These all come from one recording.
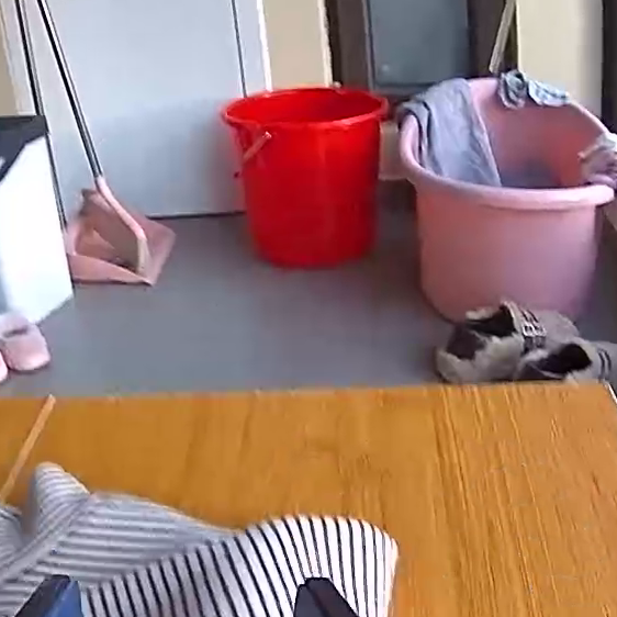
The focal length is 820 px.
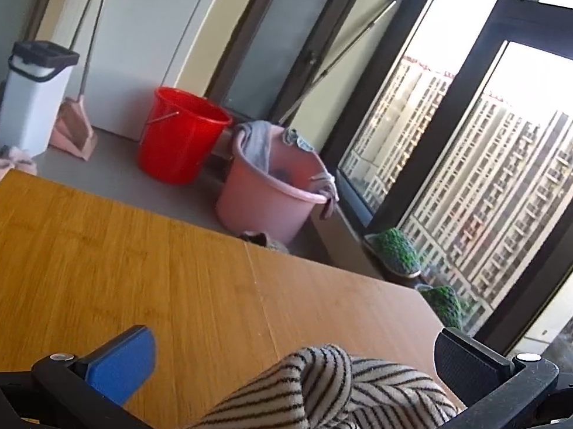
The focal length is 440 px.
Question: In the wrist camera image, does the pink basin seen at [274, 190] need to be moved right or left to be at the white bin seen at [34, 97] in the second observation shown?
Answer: Left.

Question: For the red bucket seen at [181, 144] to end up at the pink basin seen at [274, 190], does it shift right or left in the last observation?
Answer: Right.

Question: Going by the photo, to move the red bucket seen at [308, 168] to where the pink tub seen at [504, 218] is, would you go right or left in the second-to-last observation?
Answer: Right.

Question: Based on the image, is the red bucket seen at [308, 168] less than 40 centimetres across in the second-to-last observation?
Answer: Yes.

